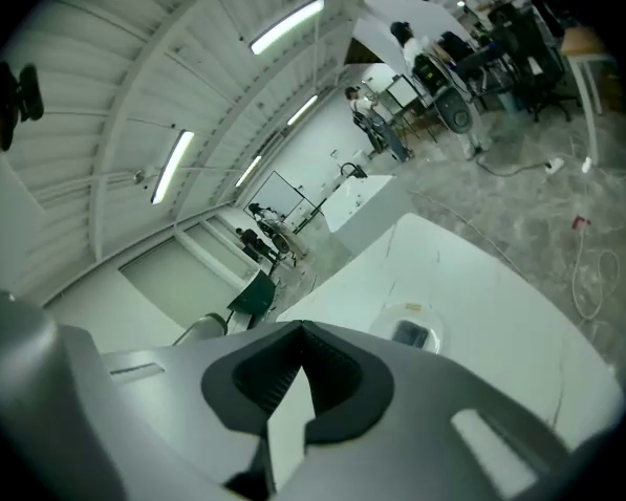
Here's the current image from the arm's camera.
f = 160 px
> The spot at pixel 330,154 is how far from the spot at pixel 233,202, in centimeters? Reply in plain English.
The vector from the spot at pixel 233,202 to the spot at pixel 330,154 has a length of 386 cm.
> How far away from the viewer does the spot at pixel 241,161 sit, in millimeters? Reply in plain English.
From where the picture was taken, the spot at pixel 241,161 is about 4240 mm away.
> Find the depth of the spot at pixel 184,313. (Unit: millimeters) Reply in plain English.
The spot at pixel 184,313 has a depth from the camera of 2568 mm.
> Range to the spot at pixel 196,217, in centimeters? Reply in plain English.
The distance from the camera to the spot at pixel 196,217 is 412 cm.
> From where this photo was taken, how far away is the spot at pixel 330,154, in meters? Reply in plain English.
Seen from the camera, the spot at pixel 330,154 lies at a depth of 4.79 m.
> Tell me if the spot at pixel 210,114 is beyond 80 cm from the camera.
Yes
